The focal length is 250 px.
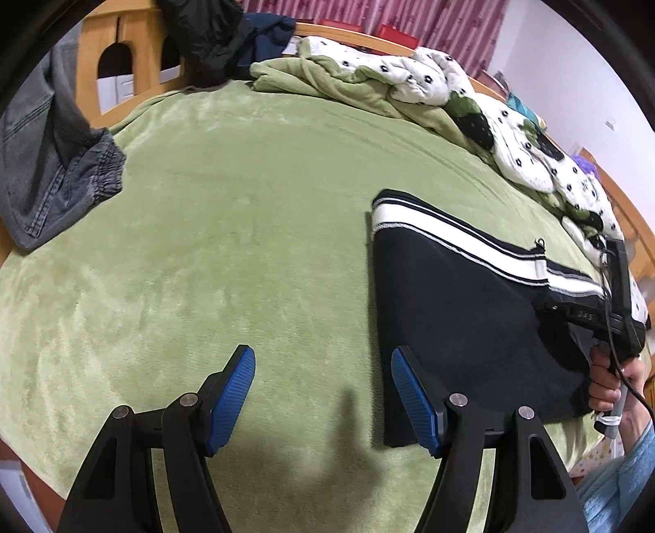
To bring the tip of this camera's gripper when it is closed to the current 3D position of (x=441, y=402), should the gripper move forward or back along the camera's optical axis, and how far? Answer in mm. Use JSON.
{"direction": "back", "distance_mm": 58}

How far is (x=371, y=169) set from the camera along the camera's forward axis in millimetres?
355

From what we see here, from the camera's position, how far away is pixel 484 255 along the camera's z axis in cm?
25.4

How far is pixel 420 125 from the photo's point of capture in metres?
0.603

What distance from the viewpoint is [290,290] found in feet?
0.653

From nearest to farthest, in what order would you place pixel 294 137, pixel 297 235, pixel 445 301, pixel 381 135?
pixel 445 301, pixel 297 235, pixel 294 137, pixel 381 135

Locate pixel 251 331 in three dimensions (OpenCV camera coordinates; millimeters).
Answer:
(-52, 33, 172)

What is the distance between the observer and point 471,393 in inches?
6.32

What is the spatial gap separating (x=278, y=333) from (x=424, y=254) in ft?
0.480

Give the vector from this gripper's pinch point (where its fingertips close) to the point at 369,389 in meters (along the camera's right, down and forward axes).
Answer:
(0.032, 0.039, 0.034)

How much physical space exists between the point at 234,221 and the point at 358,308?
14.6cm

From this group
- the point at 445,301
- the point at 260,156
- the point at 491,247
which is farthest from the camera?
the point at 260,156

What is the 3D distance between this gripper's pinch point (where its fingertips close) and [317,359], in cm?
4.4

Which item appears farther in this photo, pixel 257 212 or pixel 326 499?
pixel 257 212

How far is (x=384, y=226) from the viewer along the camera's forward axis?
235 millimetres

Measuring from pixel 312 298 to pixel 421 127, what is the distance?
27.08 inches

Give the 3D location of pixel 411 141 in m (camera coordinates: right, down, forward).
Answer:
(0.203, -0.333, 0.490)

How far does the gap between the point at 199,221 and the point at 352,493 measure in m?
0.265

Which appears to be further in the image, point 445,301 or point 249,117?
point 249,117

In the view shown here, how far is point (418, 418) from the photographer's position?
7.5cm

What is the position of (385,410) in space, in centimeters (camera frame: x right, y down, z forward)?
(4.1, 8.3, 15.0)

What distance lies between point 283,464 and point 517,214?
25.01 inches

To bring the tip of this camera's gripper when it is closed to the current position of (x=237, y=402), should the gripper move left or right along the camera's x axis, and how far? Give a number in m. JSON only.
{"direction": "left", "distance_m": 0.034}

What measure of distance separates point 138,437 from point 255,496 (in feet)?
0.307

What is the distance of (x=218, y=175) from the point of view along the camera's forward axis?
276 millimetres

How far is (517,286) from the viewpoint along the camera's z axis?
0.815 ft
